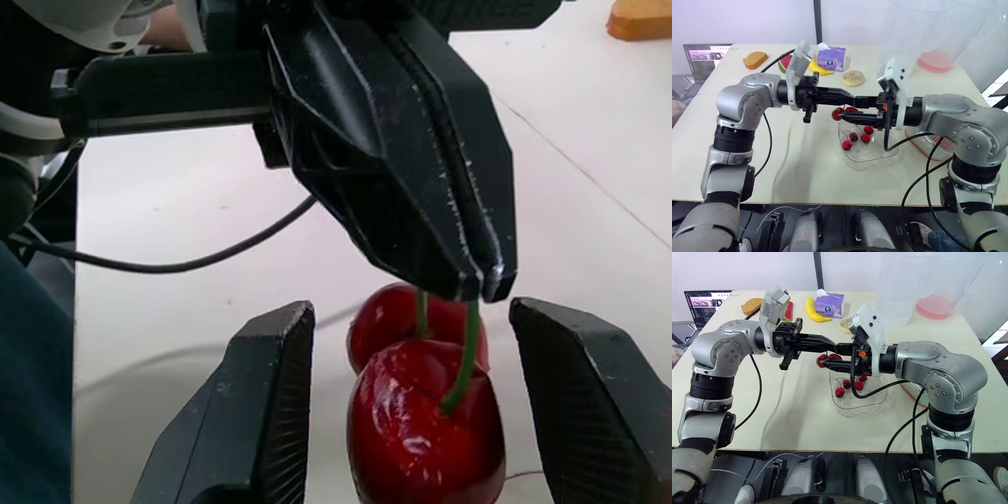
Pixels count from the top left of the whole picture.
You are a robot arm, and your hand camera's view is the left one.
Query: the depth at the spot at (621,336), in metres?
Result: 0.070 metres
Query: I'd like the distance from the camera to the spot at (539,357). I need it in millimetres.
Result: 82 millimetres
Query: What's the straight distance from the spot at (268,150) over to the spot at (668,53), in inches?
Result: 21.6 inches
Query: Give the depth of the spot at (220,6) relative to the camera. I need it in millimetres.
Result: 110 millimetres
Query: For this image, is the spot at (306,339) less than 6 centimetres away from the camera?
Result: no
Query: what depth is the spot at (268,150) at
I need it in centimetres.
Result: 12.8 centimetres
